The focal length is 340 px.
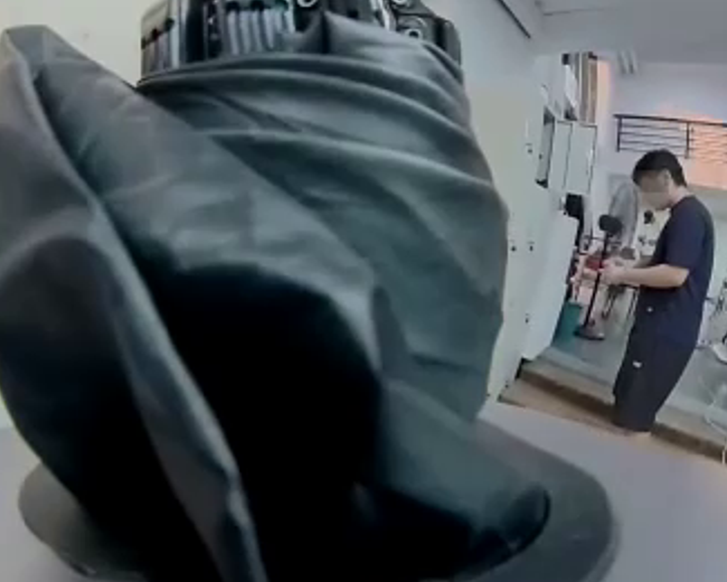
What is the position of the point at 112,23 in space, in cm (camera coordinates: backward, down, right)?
(-73.6, -89.6, -84.4)

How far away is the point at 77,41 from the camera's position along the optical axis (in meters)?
0.683

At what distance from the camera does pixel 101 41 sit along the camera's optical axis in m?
0.738

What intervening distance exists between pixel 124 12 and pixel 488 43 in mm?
1990

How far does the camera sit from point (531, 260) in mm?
1787

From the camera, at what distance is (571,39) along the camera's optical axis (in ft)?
6.567

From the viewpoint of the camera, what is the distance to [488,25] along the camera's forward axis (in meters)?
1.695

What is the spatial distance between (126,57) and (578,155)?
2.207 metres

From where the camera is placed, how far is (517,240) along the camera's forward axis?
60.71 inches

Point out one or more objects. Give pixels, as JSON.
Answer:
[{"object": "umbrella", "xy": [269, 341]}]

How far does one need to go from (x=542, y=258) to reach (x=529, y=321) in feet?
1.369

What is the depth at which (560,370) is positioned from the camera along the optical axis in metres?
2.335

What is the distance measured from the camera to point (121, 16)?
29.33 inches

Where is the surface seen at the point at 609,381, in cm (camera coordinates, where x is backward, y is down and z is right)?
(-231.7, 72.0, 183.5)

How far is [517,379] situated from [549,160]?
1.472 meters
